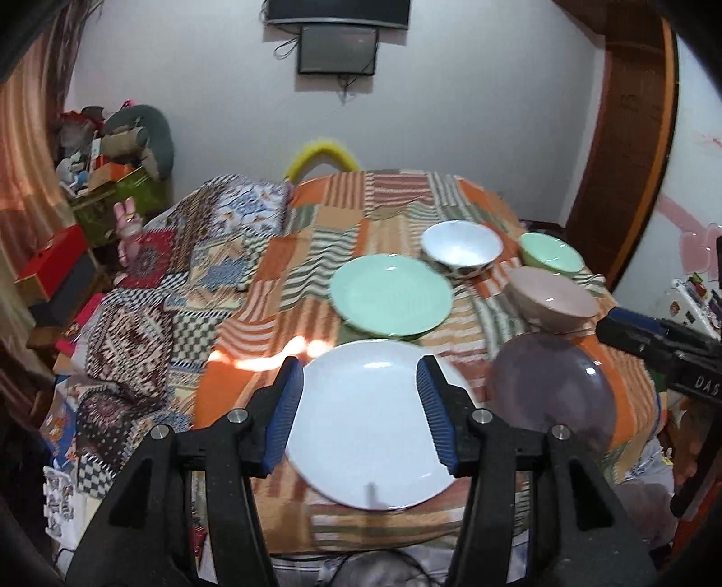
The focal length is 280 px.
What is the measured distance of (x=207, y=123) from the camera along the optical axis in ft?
3.703

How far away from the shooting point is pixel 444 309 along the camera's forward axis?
0.382m

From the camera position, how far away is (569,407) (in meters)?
0.239

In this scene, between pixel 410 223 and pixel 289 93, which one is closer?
pixel 410 223

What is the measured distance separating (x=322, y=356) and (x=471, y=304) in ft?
0.735

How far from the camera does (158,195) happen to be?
3.752ft

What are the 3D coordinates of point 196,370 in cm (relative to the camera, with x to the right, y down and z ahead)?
(-32.3, 15.2, 45.6)

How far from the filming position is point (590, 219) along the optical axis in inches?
65.25

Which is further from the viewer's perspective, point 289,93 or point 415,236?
point 289,93

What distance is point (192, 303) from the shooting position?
1.668ft

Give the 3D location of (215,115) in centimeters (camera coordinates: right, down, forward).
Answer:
(-78.8, -94.8, 111.2)

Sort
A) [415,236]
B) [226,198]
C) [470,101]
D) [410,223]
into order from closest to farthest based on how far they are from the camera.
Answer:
1. [415,236]
2. [410,223]
3. [226,198]
4. [470,101]

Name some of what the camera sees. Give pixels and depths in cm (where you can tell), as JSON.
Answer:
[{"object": "green plate", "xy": [391, 300], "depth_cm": 41.0}, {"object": "white bowl", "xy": [460, 246], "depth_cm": 50.7}, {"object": "white plate", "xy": [370, 429], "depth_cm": 25.0}, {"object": "wooden door", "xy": [632, 136]}, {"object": "purple plate", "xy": [551, 393], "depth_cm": 25.8}, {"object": "pink bowl", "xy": [555, 300], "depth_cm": 36.9}]

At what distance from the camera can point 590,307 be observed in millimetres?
307

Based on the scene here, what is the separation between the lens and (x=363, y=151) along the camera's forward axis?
57.15 inches

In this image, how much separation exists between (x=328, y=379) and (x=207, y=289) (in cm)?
39.4

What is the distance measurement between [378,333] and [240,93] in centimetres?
147.1

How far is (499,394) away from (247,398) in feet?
0.927
